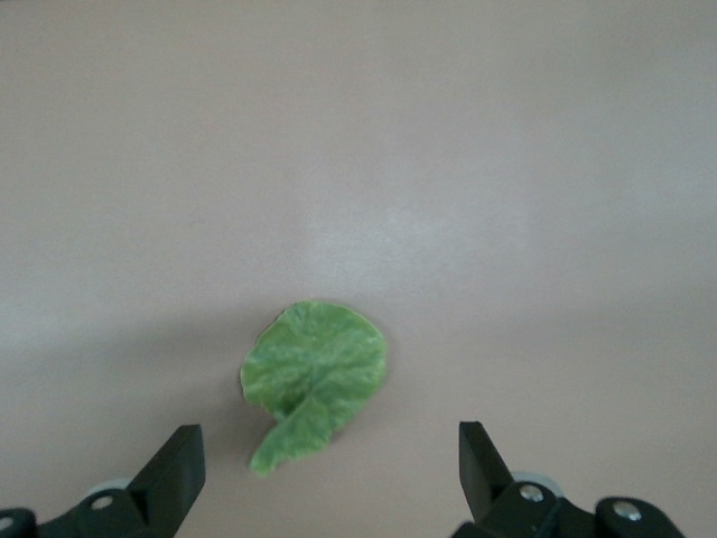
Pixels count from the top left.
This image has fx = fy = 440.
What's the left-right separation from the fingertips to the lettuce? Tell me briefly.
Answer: Just about 2.6 cm to the left.
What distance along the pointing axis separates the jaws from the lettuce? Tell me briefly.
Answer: 18.7 cm in the pointing direction.
